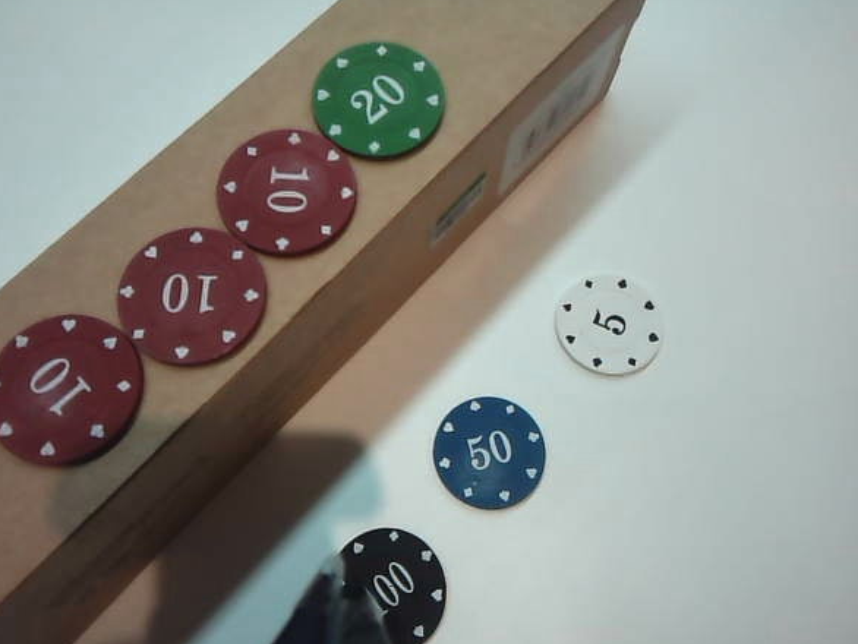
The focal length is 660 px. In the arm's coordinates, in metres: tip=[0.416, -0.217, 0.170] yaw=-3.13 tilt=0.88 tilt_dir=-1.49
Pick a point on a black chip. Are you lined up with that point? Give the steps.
Black chip: pixel (394, 589)
Where the gripper would land if lowered vertically: (399, 599)
Error right in the picture ≈ -0.001 m
Error up in the picture ≈ 0.003 m
Picture right, in the arm's axes = (cos(yaw), sin(yaw)) = (cos(-3.13), sin(-3.13)) = (-1.000, -0.012)
Picture up, in the arm's axes = (-sin(yaw), cos(yaw)) = (0.012, -1.000)
Move = error right × picture right + error up × picture up = -0.001 × (-1.000, -0.012) + 0.003 × (0.012, -1.000) = (0.001, -0.003) m
Goal = tip + move = (0.416, -0.217) + (0.001, -0.003) = (0.417, -0.220) m
Distance to move = √(0.001² + (-0.003)²) = 0.003 m
Lined up (within 0.02 m)? 0.003 < 0.02, so yes
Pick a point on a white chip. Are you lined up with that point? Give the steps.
White chip: pixel (609, 324)
Where the gripper would land if lowered vertically: (399, 599)
Error right in the picture ≈ 0.075 m
Error up in the picture ≈ 0.095 m
Picture right, in the arm's axes = (cos(yaw), sin(yaw)) = (cos(-3.13), sin(-3.13)) = (-1.000, -0.012)
Picture up, in the arm's axes = (-sin(yaw), cos(yaw)) = (0.012, -1.000)
Move = error right × picture right + error up × picture up = 0.075 × (-1.000, -0.012) + 0.095 × (0.012, -1.000) = (-0.074, -0.096) m
Goal = tip + move = (0.416, -0.217) + (-0.074, -0.096) = (0.342, -0.313) m
Distance to move = √((-0.074)² + (-0.096)²) = 0.121 m
Lined up (within 0.02 m)? 0.121 ≥ 0.02, so no
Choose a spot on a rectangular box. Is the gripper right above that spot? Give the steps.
Rectangular box: pixel (305, 324)
Where the gripper would land if lowered vertically: (399, 599)
Error right in the picture ≈ -0.023 m
Error up in the picture ≈ 0.070 m
Picture right, in the arm's axes = (cos(yaw), sin(yaw)) = (cos(-3.13), sin(-3.13)) = (-1.000, -0.012)
Picture up, in the arm's axes = (-sin(yaw), cos(yaw)) = (0.012, -1.000)
Move = error right × picture right + error up × picture up = -0.023 × (-1.000, -0.012) + 0.070 × (0.012, -1.000) = (0.024, -0.070) m
Goal = tip + move = (0.416, -0.217) + (0.024, -0.070) = (0.440, -0.287) m
Distance to move = √(0.024² + (-0.070)²) = 0.074 m
Lined up (within 0.02 m)? 0.074 ≥ 0.02, so no
